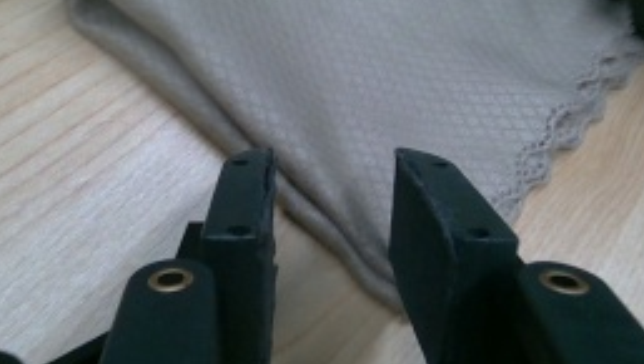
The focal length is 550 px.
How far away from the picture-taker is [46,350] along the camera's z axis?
0.311 feet

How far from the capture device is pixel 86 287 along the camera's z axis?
0.331 feet

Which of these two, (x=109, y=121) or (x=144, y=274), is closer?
(x=144, y=274)

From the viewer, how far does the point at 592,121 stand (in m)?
0.142

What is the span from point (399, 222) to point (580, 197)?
6.2 cm

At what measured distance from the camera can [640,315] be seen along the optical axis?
0.120 m

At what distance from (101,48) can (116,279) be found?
0.057 m

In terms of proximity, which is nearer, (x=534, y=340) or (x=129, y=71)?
(x=534, y=340)

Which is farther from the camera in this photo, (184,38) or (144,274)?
(184,38)

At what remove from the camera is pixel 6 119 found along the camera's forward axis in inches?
4.46

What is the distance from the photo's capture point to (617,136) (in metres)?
0.142

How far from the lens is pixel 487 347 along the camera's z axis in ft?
0.246

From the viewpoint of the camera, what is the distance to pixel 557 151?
0.136 meters

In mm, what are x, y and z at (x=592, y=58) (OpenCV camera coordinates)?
(73, -33, 152)

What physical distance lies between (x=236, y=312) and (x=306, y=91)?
0.069m

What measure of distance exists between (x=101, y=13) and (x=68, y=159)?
4.0 centimetres

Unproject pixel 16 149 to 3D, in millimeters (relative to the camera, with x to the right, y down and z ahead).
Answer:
(-65, -7, 111)

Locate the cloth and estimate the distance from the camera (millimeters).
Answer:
(339,26), 142 millimeters
